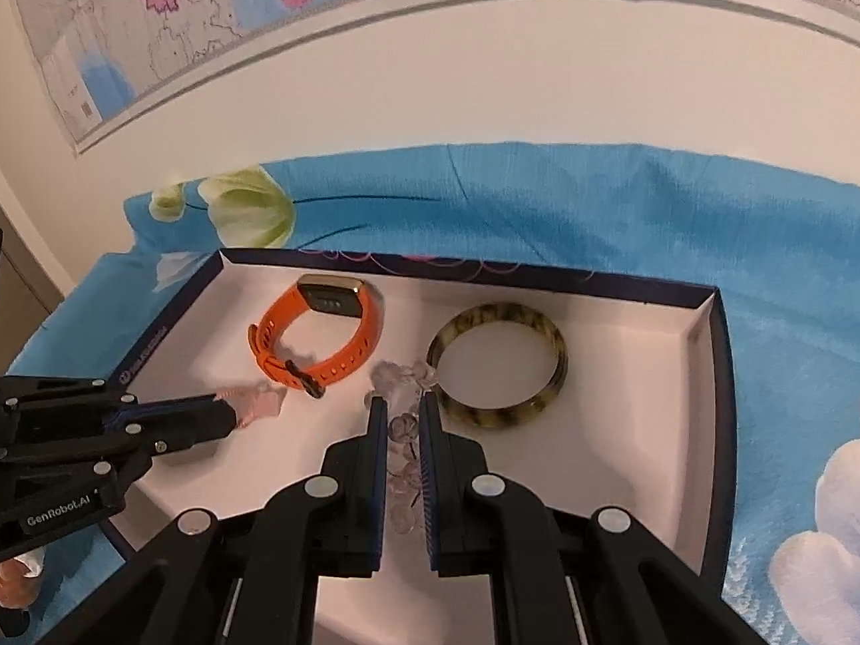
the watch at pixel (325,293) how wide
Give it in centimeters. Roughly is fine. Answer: 7 cm
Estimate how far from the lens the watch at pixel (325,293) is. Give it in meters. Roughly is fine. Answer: 0.21 m
